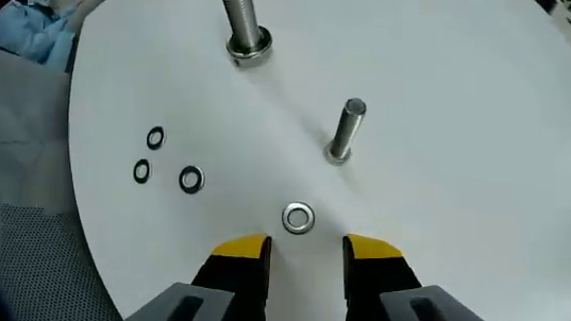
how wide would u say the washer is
0.019 m.
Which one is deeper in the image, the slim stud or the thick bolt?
The thick bolt.
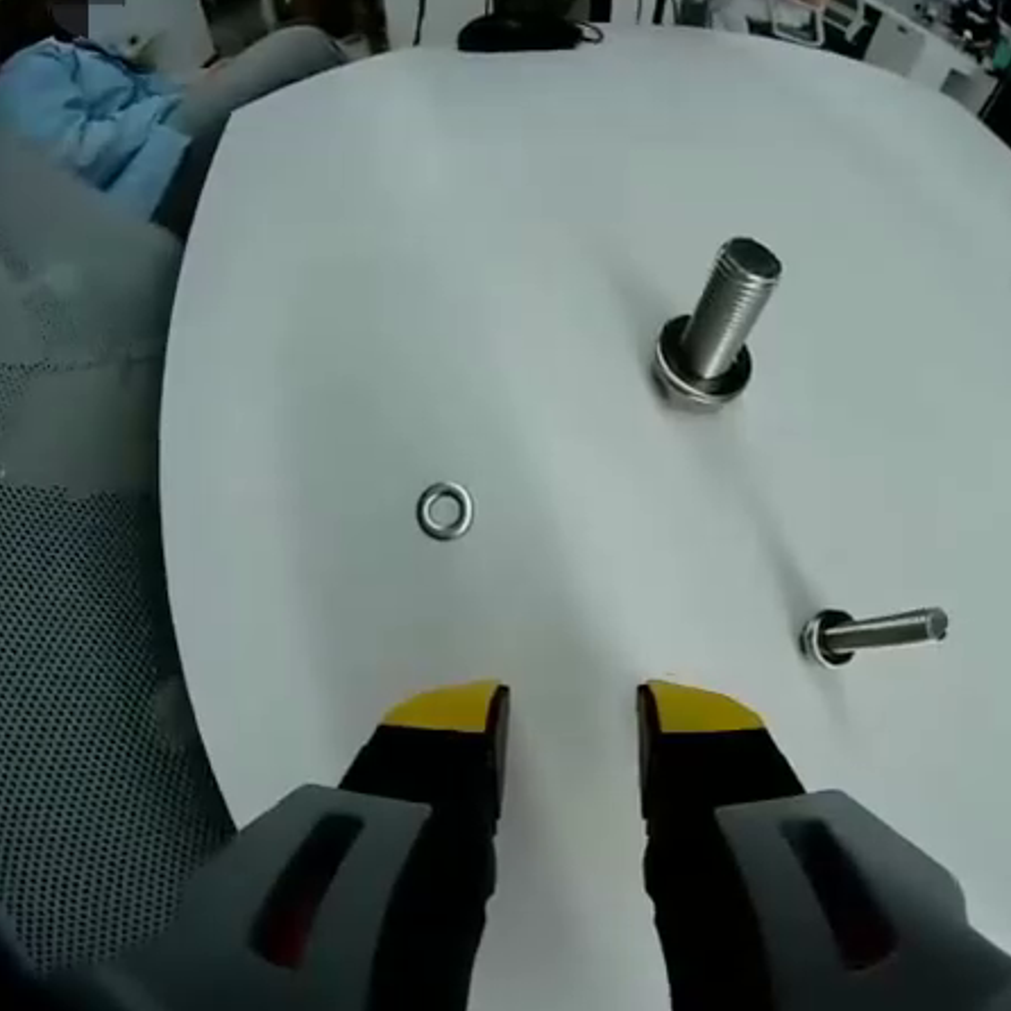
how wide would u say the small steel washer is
0.020 m.
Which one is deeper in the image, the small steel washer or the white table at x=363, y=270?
The white table.
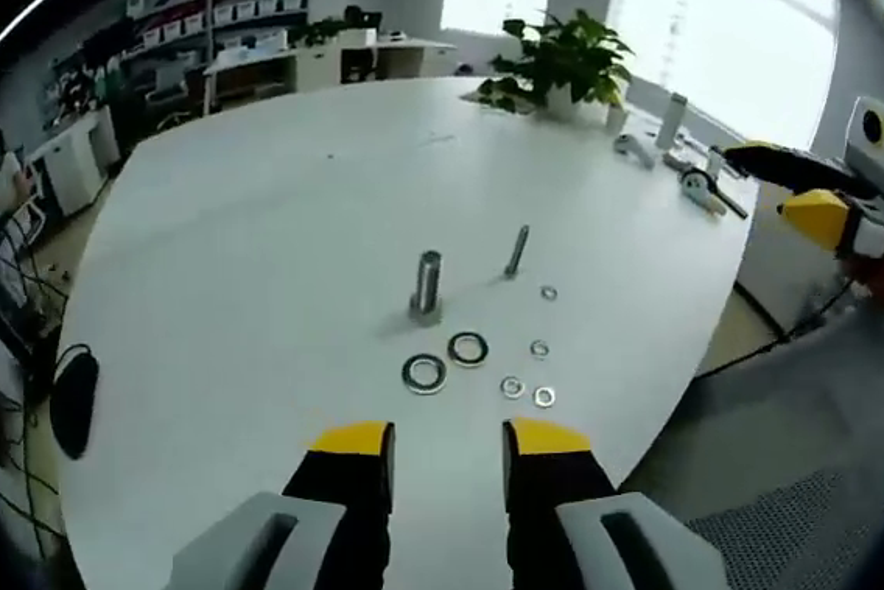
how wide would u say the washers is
0.035 m.
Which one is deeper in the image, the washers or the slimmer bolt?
The slimmer bolt.
